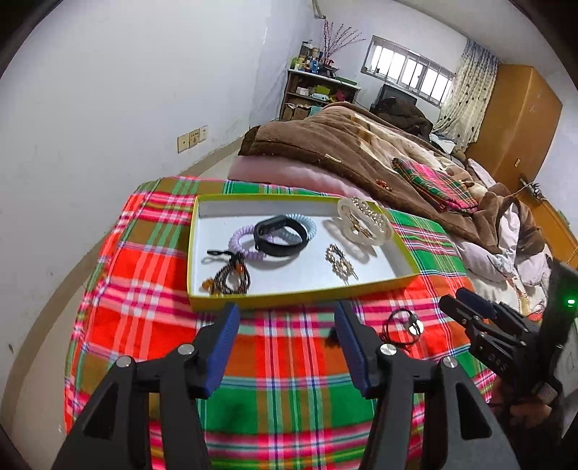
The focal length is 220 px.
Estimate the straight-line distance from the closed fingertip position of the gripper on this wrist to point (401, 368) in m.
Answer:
0.079

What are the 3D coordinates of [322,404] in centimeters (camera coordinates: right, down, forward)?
(3.3, 13.9, 16.2)

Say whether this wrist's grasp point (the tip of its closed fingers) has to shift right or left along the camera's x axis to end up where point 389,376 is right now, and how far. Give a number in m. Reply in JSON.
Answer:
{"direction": "right", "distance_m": 0.036}

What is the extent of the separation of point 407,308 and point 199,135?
1.272 meters

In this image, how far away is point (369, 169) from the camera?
1.879 ft

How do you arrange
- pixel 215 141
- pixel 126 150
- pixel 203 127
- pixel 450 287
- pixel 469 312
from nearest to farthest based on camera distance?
pixel 469 312 → pixel 450 287 → pixel 126 150 → pixel 203 127 → pixel 215 141

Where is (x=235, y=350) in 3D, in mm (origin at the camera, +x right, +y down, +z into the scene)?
(-45, 92, 183)

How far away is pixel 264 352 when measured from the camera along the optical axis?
18.8 cm

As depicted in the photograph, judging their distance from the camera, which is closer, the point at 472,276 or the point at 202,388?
the point at 202,388

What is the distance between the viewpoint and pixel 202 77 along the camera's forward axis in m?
0.833

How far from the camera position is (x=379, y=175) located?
58.6cm

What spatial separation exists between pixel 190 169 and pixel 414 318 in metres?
1.262

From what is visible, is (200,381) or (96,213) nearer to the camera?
(200,381)

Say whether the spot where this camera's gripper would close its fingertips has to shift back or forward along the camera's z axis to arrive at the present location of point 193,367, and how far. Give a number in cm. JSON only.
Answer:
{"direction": "back", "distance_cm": 6.1}

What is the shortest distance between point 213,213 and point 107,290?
0.566 feet

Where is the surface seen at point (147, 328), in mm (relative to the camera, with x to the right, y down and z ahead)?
(-130, 75, 171)

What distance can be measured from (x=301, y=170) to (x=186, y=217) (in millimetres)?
284

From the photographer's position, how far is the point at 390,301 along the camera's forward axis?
254mm

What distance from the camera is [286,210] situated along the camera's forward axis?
0.319 metres

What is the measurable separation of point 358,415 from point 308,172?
0.448 m

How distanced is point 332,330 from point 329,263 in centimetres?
8.9

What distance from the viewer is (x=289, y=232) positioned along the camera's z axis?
0.947 ft

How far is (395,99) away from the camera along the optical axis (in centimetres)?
166.3

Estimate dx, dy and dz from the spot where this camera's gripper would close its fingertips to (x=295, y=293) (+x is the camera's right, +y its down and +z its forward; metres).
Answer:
(0.009, 0.007, 0.072)

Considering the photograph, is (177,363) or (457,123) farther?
(457,123)

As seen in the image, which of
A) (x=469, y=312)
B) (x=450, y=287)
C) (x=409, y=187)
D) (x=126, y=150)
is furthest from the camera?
(x=126, y=150)

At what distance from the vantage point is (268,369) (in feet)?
0.584
